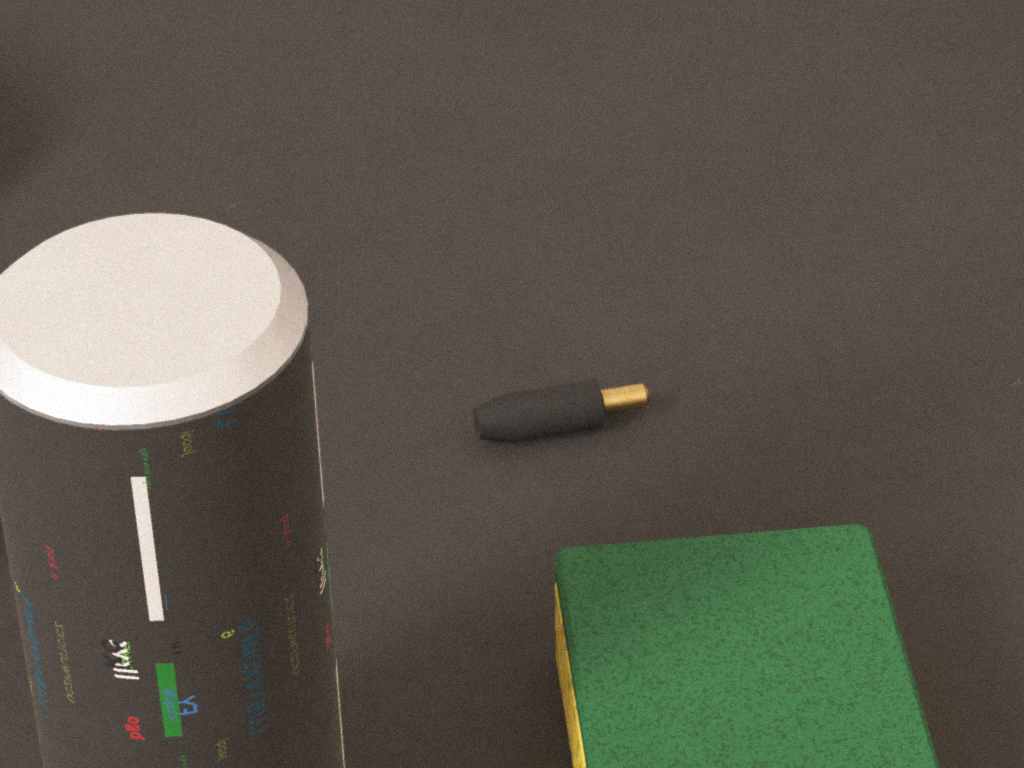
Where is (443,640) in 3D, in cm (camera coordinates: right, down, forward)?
(-1.4, 5.2, 59.9)

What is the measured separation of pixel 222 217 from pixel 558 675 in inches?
6.90

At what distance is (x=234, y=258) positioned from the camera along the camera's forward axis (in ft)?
1.561

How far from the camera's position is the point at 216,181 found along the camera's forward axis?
0.725 m

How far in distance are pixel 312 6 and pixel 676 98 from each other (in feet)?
0.344

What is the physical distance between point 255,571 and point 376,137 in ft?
0.907

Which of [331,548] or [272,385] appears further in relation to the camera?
[331,548]

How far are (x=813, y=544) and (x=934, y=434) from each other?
8.0 cm

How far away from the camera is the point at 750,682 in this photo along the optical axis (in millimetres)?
547

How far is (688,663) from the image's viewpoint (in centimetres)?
55.1

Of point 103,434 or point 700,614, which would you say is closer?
point 103,434

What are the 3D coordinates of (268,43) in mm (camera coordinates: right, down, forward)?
(-63, -88, 773)

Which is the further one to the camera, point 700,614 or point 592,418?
point 592,418

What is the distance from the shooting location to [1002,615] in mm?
602

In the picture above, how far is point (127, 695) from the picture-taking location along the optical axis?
48.7cm

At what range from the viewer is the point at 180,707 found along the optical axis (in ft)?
1.603

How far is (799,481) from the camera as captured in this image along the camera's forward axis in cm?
63.5
